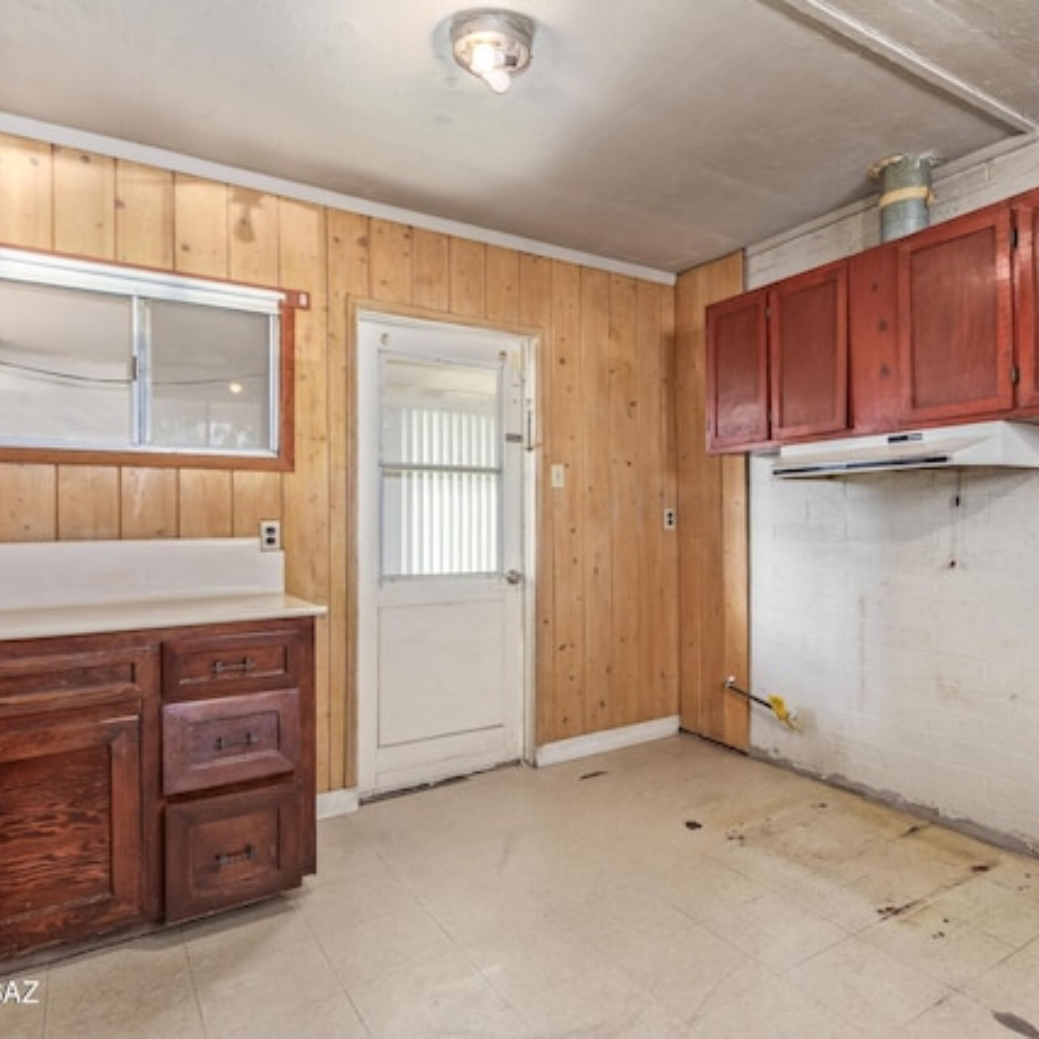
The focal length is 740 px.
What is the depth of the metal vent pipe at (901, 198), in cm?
284.2
